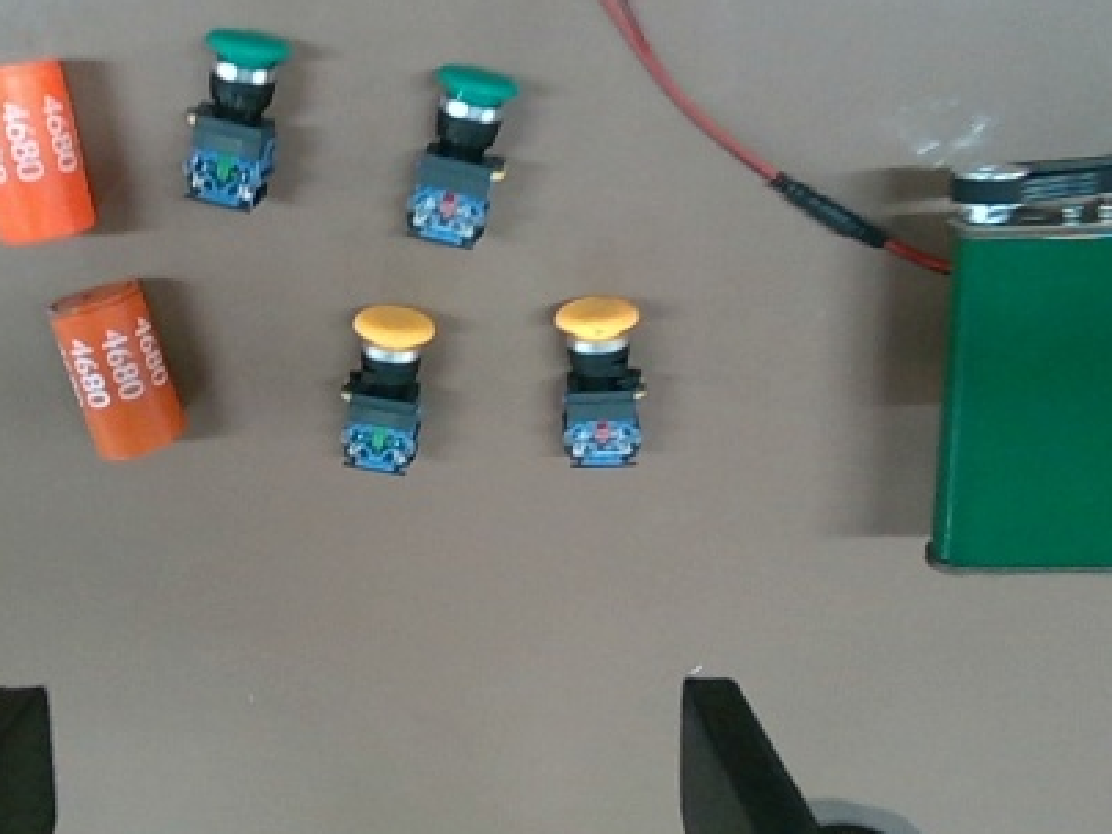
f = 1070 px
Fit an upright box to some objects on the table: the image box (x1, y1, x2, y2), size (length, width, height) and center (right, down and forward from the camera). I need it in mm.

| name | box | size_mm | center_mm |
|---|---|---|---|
| green push button | [438, 63, 520, 107] | [31, 14, 30] | [-35, -150, 468] |
| green push button | [206, 28, 292, 69] | [32, 15, 33] | [-137, -166, 458] |
| yellow push button | [553, 297, 639, 344] | [35, 15, 30] | [19, -48, 512] |
| yellow push button | [352, 306, 435, 352] | [36, 15, 29] | [-78, -44, 512] |
| orange cylinder | [50, 278, 184, 460] | [83, 42, 40] | [-212, -26, 511] |

